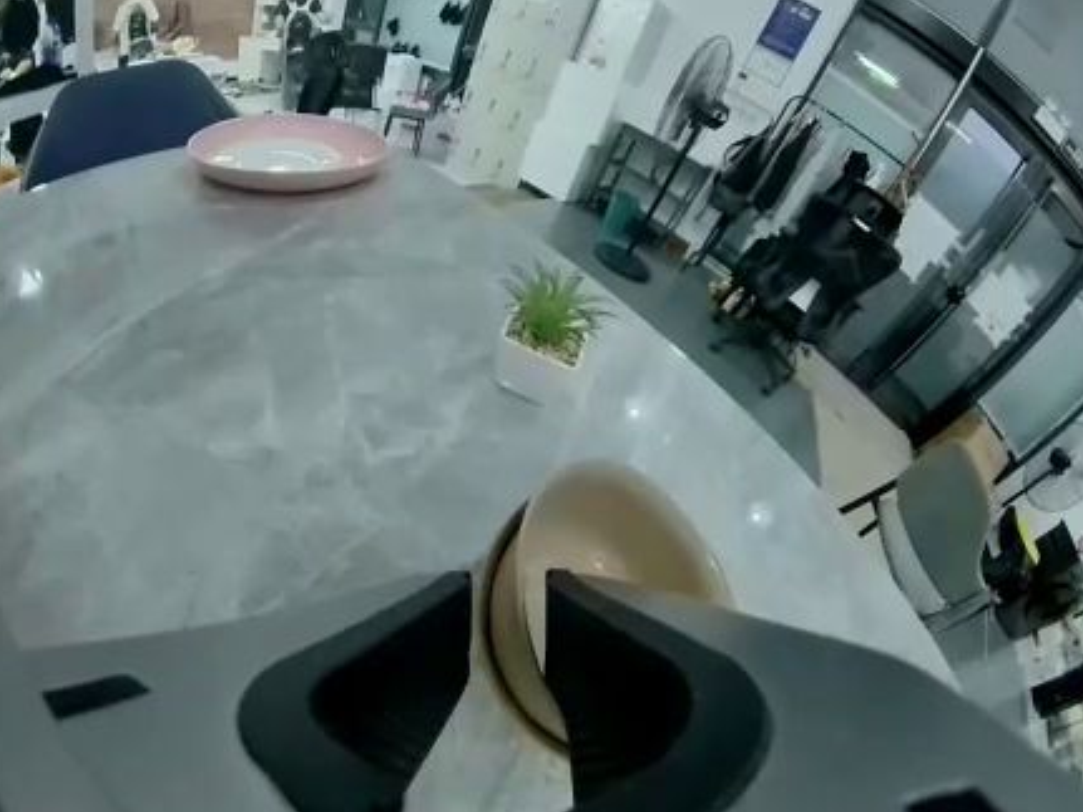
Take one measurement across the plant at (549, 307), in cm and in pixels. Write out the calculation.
Real span ~ 5.5 cm
Opposite edges: (525, 345), (574, 272)
Apparent span = sqrt((574 - 525)**2 + (345 - 272)**2) = 88 px
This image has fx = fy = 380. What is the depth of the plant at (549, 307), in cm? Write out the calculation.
Depth = focal length * real span / apparent span = 380 * 5.5 / 88 = 23.8 cm
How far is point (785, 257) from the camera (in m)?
1.661
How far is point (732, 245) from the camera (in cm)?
289.7
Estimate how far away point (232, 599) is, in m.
0.134
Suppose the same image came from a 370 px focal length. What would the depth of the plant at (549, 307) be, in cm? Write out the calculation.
Depth = focal length * real span / apparent span = 370 * 5.5 / 88 = 23.1 cm
